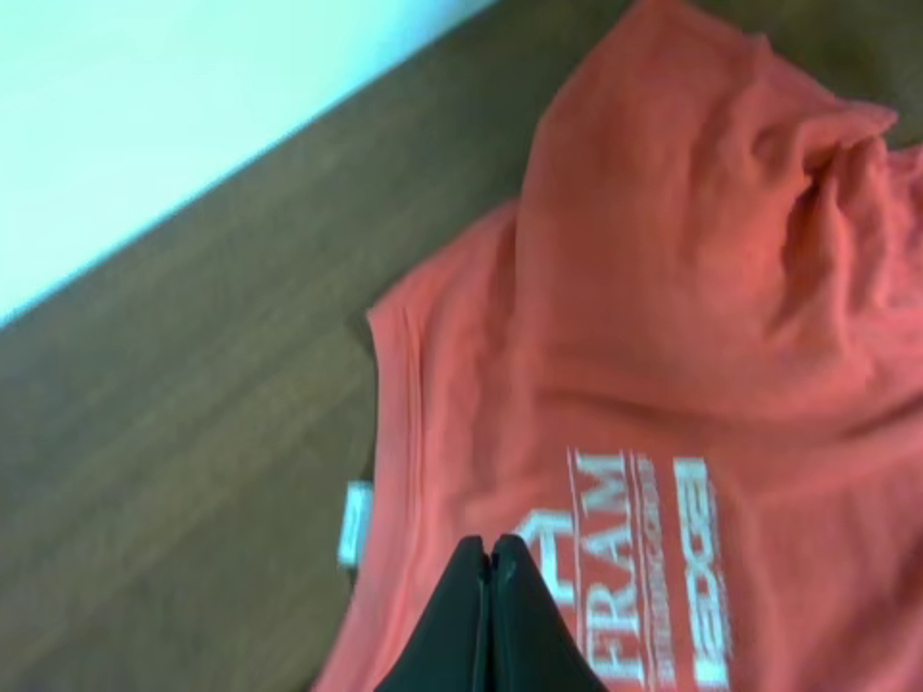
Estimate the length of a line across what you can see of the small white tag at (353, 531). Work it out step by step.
True size ≈ 3.9 cm
Edges: (348, 569), (361, 482)
Size in the image = √((361 - 348)² + (569 - 482)²) = 88 px
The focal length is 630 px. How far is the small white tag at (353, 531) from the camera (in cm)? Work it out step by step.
Depth = focal length × true size / size in the image = 630 × 3.9 / 88 = 27.9 cm
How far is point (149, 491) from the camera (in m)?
0.288
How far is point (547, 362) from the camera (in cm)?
32.1
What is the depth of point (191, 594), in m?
0.273
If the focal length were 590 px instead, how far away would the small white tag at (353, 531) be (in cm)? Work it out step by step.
Depth = focal length × true size / size in the image = 590 × 3.9 / 88 = 26.1 cm
